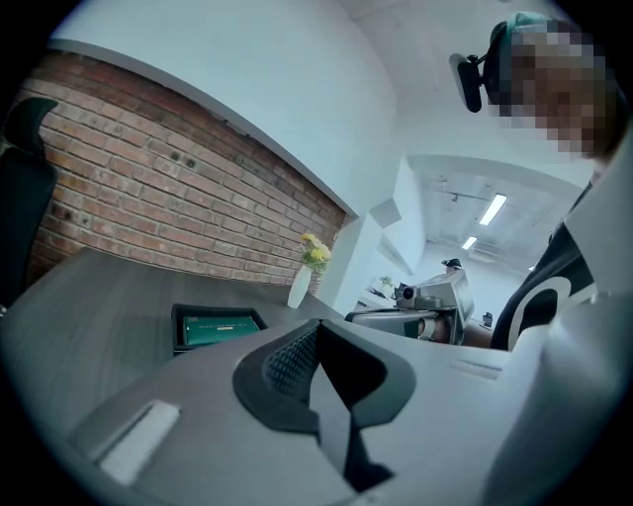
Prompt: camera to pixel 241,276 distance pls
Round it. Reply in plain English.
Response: Roughly 73 centimeters from the viewpoint.

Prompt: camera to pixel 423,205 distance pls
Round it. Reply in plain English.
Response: Roughly 294 centimeters from the viewpoint.

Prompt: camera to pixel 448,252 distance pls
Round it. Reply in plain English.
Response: Roughly 411 centimeters from the viewpoint.

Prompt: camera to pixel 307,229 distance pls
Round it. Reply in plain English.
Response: Roughly 97 centimeters from the viewpoint.

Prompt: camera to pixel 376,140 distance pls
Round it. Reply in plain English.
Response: Roughly 102 centimeters from the viewpoint.

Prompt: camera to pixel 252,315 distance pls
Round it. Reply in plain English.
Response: Roughly 35 centimeters from the viewpoint.

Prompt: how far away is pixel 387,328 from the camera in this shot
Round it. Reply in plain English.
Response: That's 14 centimeters.

